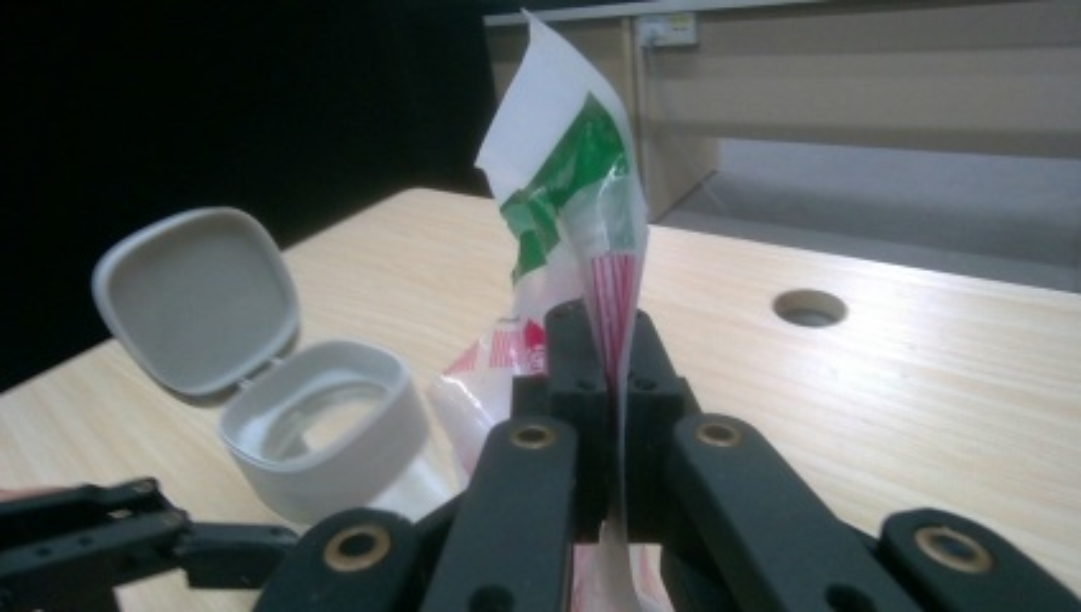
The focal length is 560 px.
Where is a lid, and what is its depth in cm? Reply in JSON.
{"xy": [192, 284], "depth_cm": 24.1}
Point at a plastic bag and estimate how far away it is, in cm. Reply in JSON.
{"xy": [557, 164], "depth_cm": 11.5}
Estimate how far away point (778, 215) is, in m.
1.937
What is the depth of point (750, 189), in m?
2.135
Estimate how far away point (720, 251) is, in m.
0.495
